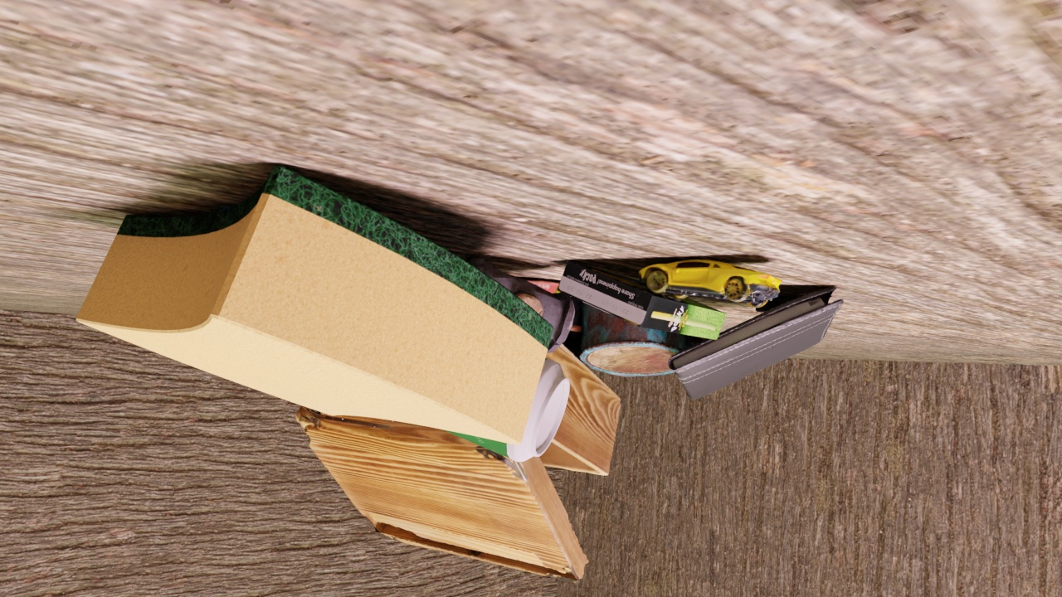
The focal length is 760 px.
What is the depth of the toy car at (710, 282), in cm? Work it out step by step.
Edge pixels: (639, 270), (780, 289)
True size ≈ 10.5 cm
Size in the image = √((780 − 639)² + (289 − 270)²) = 142 px
Distance = focal length × true size ÷ size in the image = 760 × 10.5 ÷ 142 = 56.2 cm
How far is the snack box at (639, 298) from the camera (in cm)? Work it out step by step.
Edge pixels: (561, 278), (720, 333)
True size ≈ 13.9 cm
Size in the image = √((720 − 561)² + (333 − 278)²) = 168 px
Distance = focal length × true size ÷ size in the image = 760 × 13.9 ÷ 168 = 62.9 cm
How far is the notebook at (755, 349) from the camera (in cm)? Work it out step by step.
Edge pixels: (682, 385), (834, 288)
True size ≈ 18.2 cm
Size in the image = √((834 − 682)² + (385 − 288)²) = 180 px
Distance = focal length × true size ÷ size in the image = 760 × 18.2 ÷ 180 = 76.8 cm
